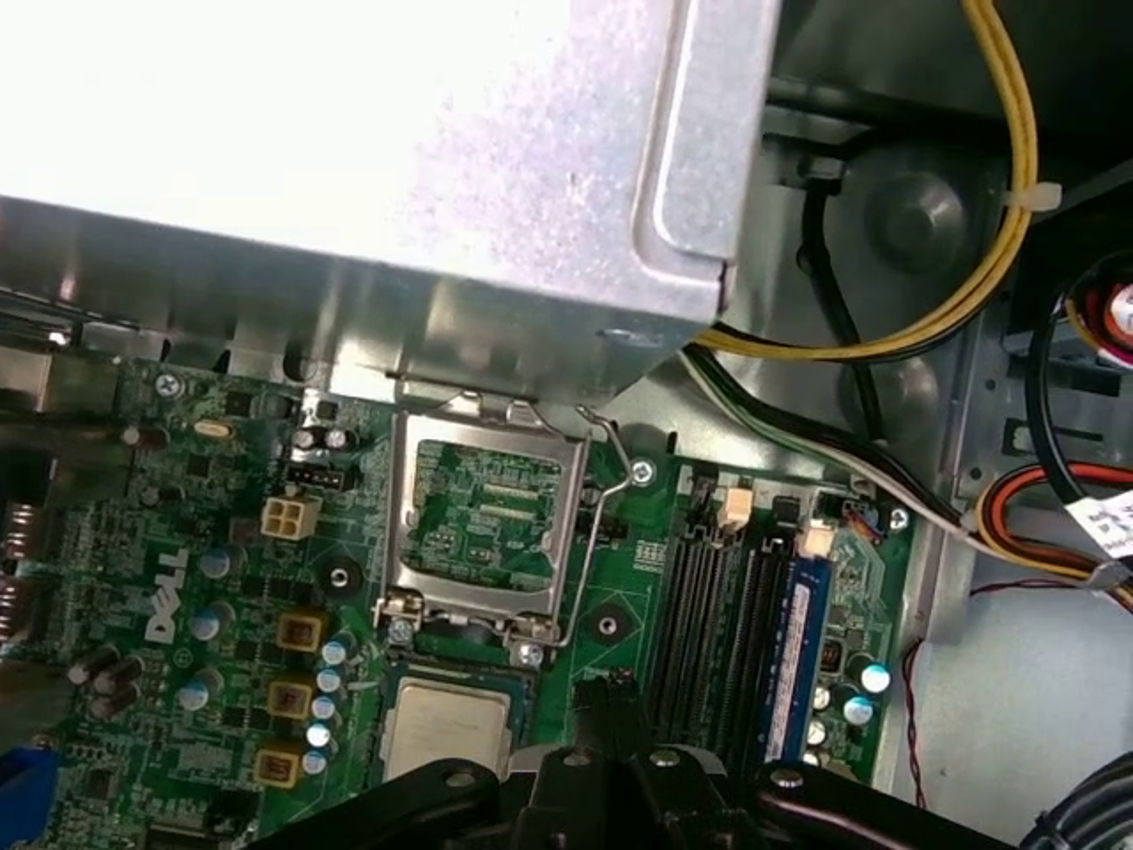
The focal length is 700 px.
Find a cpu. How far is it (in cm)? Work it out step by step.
Position in the image: (452, 723)
Edge pixels: (385, 727), (507, 727)
Span in pixels = 507 - 385 = 122 px
Actual span ~ 3.3 cm
Depth = focal length * actual span / span in pixels = 700 * 3.3 / 122 = 18.9 cm
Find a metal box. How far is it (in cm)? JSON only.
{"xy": [356, 160], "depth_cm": 5.3}
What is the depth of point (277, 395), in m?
0.192
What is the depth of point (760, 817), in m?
0.097
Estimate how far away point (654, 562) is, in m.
0.195
